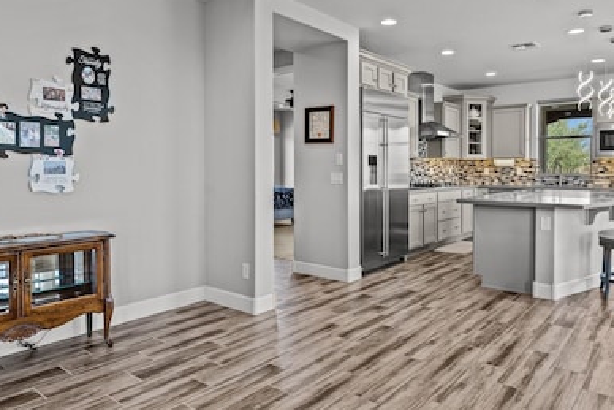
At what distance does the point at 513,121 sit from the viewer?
7.94m

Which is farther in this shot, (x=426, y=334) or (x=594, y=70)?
(x=594, y=70)

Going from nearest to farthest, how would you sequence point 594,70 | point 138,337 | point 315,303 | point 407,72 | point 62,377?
point 62,377
point 138,337
point 315,303
point 407,72
point 594,70

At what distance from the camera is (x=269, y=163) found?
408cm

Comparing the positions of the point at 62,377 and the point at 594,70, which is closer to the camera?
the point at 62,377

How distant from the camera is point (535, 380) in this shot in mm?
2679

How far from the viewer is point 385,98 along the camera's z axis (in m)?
5.44

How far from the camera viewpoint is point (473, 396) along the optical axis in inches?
99.6

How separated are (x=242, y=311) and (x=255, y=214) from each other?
835 mm

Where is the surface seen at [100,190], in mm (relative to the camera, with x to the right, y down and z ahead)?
(-1563, -120, 3710)

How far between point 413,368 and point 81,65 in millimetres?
3148

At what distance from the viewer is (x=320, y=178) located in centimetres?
513

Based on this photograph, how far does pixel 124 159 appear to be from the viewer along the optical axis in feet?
12.5

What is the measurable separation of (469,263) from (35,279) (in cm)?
464

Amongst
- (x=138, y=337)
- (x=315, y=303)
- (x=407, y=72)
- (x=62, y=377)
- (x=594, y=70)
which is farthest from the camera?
(x=594, y=70)

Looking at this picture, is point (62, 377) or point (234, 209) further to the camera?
point (234, 209)

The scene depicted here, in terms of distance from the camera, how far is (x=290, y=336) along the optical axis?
349cm

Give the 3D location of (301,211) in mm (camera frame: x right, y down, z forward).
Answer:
(-46, 61, 5322)

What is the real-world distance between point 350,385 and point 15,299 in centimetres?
204

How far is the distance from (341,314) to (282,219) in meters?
6.05

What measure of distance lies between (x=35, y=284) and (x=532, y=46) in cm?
574

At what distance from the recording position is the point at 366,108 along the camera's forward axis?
5.18 metres

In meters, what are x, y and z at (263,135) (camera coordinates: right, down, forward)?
(-0.36, -0.60, 3.96)
